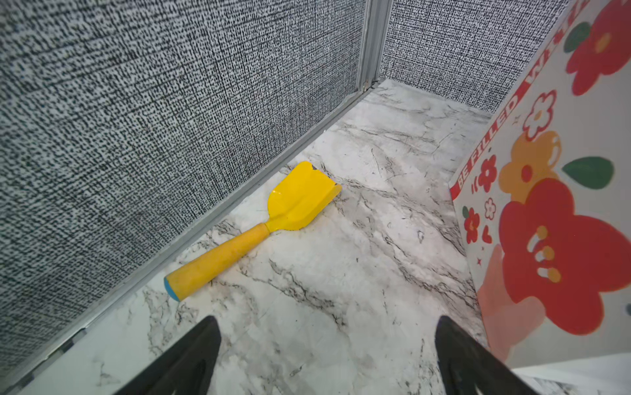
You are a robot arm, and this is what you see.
| the yellow spatula at (300, 201) camera range | 272 mm. |
| camera-nearest of the surface at (327, 145) and the surface at (473, 226) | The surface at (473, 226). |
| the surface at (225, 187) z-depth | 350 mm. |
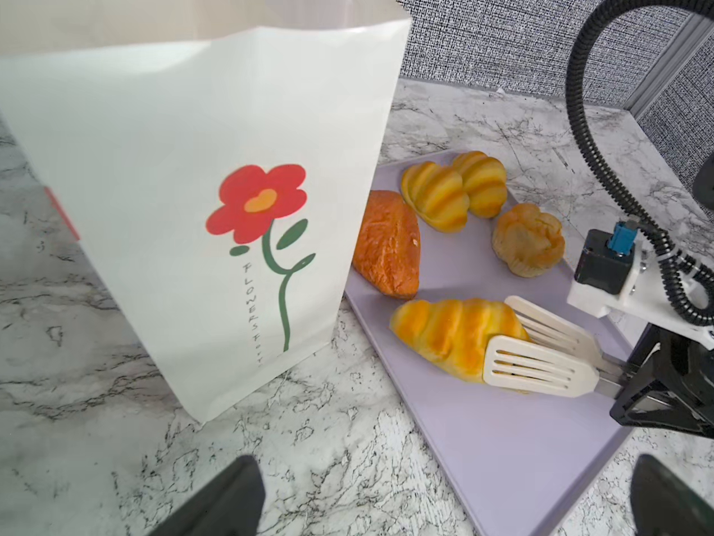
| the round pastry at (528, 239) camera range | 389 mm. |
| camera-nearest of the reddish croissant at (388, 251) and the long striped roll at (442, 330) | The long striped roll. |
| the lavender tray at (500, 441) z-depth | 321 mm. |
